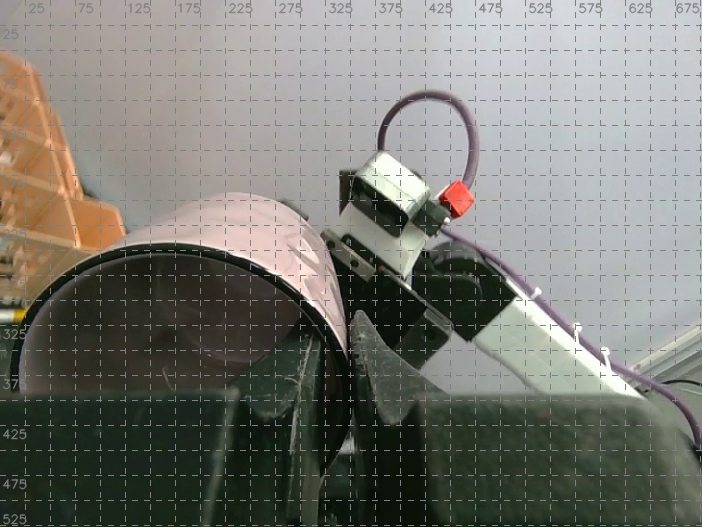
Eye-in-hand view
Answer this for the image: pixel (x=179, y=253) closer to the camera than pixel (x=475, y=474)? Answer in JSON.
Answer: {"answer": false}
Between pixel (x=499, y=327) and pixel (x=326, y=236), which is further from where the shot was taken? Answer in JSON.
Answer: {"answer": "pixel (x=499, y=327)"}
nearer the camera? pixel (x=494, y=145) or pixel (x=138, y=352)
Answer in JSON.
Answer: {"answer": "pixel (x=138, y=352)"}
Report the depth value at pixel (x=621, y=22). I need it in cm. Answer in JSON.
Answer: {"answer_cm": 53.2}
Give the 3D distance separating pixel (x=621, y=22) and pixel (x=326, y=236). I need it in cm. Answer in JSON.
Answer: {"answer_cm": 52.2}
